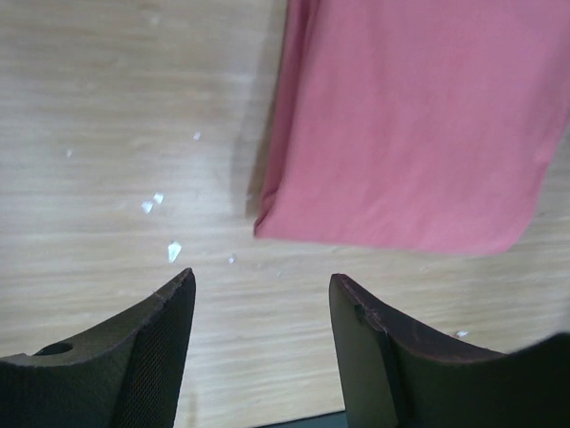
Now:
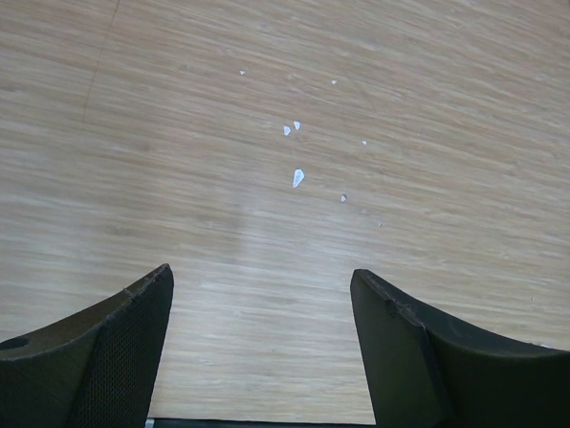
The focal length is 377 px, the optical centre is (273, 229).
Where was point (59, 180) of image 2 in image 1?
out of view
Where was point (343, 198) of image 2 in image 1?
[232, 259]
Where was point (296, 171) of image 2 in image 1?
[171, 246]
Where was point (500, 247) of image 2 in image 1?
[419, 264]
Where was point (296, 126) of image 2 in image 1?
[158, 200]
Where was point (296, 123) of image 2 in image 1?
[158, 197]
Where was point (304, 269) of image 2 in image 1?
[200, 329]
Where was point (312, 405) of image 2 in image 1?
[231, 421]
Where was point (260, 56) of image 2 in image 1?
[87, 127]
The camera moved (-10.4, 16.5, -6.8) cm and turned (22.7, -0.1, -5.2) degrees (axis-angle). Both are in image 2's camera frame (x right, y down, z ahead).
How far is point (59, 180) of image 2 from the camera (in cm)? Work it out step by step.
Match in image 1: out of view, so can't triangulate
Depth ≈ 28.2 cm
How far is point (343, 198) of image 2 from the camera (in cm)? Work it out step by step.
Match in image 1: (232, 259)
Lens distortion: small
Corrected for the turn = (232, 259) rotated by (-22.7, 0.1, 5.2) degrees = (218, 418)
Parallax in y = 418 − 198 = 220 px
Pixels from centre = 418 − 229 = 189 px
Depth = (focal length × move down − pixels from centre × move ahead) ÷ parallax = (377 × 16.5 − 189 × (-6.8)) ÷ 220 = (6220.5 − (-1285.2)) ÷ 220 = 7505.7 ÷ 220 = 34.1 cm
